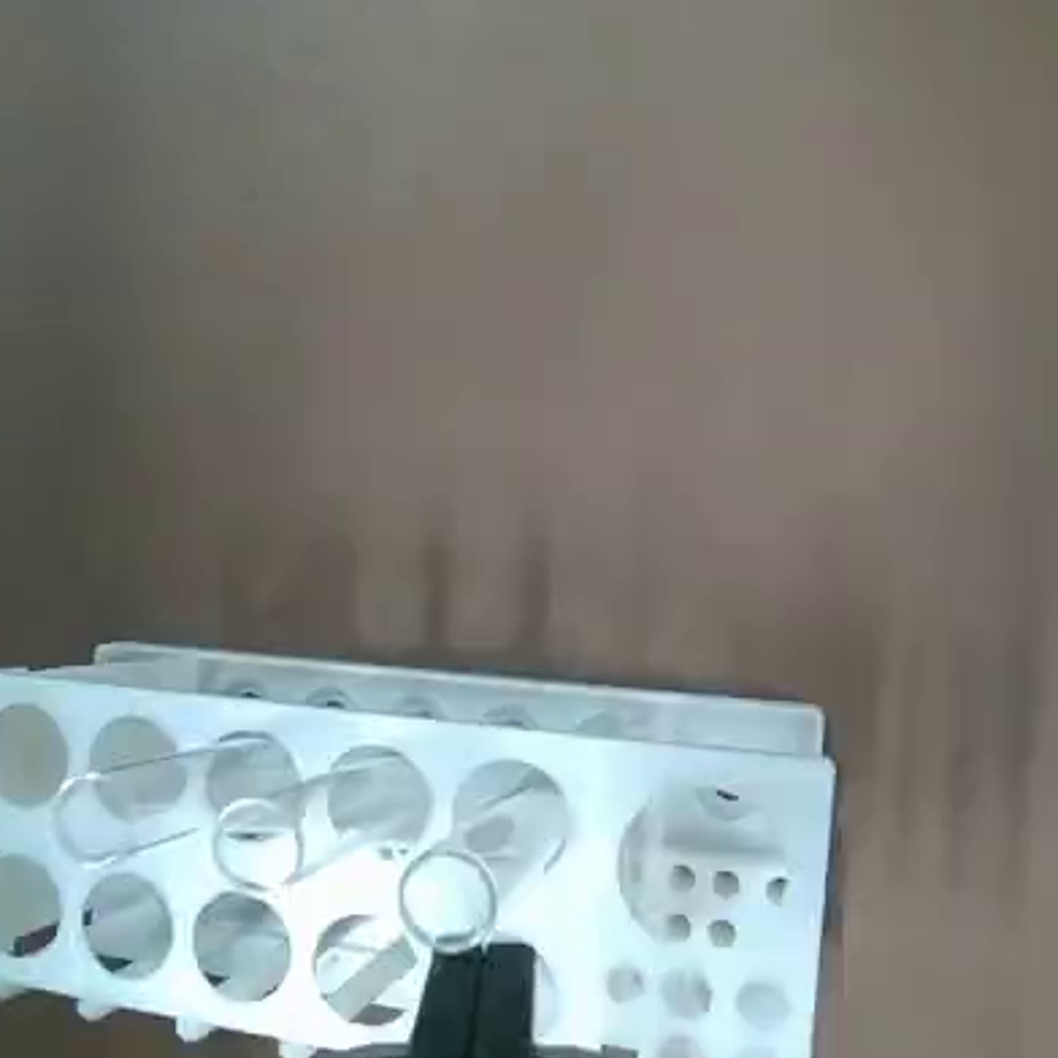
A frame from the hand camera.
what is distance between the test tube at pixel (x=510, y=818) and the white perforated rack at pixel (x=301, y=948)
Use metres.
It comes to 0.051 metres.
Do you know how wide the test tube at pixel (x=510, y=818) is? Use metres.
About 0.018 metres, judging by the image.
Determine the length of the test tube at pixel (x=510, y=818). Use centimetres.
Looks like 4.1 centimetres.
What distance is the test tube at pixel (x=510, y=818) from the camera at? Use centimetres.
Roughly 20.3 centimetres from the viewpoint.
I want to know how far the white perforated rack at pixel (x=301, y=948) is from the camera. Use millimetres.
Roughly 211 millimetres.
